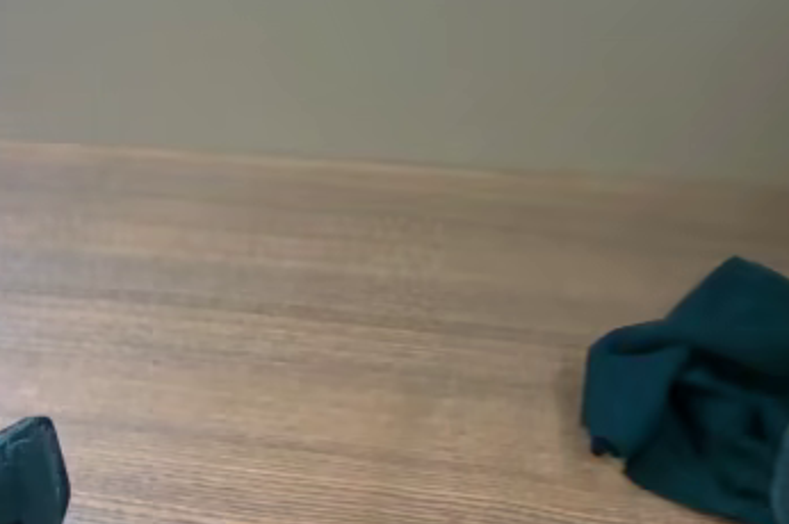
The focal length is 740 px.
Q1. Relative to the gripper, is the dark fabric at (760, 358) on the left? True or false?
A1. false

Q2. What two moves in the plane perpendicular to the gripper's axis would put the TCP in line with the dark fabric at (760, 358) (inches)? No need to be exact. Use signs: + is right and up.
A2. (6, -5)

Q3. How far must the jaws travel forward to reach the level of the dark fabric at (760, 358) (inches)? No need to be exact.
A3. 8

